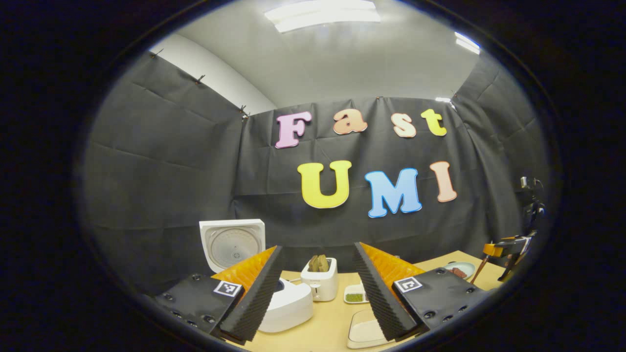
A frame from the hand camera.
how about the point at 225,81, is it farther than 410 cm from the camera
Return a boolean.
false

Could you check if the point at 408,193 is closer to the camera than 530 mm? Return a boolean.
false

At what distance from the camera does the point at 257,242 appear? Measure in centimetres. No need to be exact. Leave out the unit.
54

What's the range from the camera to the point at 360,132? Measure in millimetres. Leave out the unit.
1024

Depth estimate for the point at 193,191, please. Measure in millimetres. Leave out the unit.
764

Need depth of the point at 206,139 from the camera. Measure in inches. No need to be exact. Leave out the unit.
35

